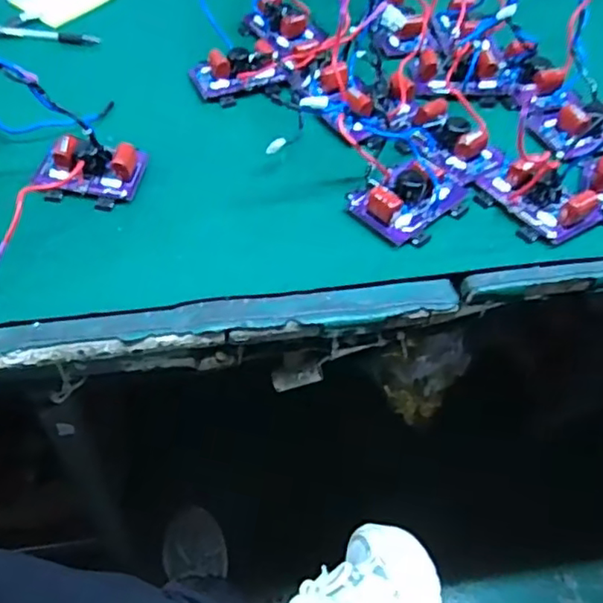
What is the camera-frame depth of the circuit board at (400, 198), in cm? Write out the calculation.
Edges: (378, 236), (453, 178)
Actual span parallel to the image plane ≈ 8.3 cm
Span in pixels = √((453 - 378)² + (236 - 178)²) = 95 px
Focal length ≈ 600 px
Depth = focal length · actual span / span in pixels = 600 · 8.3 / 95 = 52.4 cm
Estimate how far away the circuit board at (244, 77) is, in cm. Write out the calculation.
Edges: (195, 89), (277, 53)
Actual span parallel to the image plane ≈ 9.7 cm
Span in pixels = √((277 - 195)² + (89 - 53)²) = 90 px
Depth = focal length · actual span / span in pixels = 600 · 9.7 / 90 = 64.7 cm
